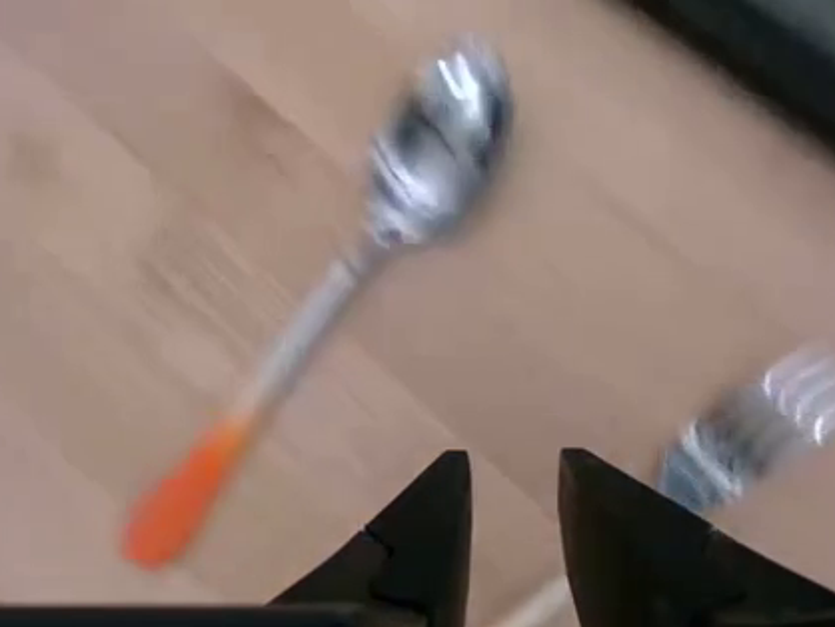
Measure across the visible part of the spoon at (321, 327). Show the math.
Real span ≈ 20.0 cm
Opposite edges: (163, 564), (499, 61)
Span in the image = √((499 − 163)² + (564 − 61)²) = 605 px
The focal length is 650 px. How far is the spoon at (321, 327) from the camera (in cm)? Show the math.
Depth = focal length × real span ÷ span in the image = 650 × 20.0 ÷ 605 = 21.5 cm
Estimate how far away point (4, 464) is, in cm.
22.2
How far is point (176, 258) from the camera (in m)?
0.23
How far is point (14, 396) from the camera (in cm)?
22.6
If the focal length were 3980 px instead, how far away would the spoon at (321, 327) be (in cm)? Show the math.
Depth = focal length × real span ÷ span in the image = 3980 × 20.0 ÷ 605 = 131.6 cm
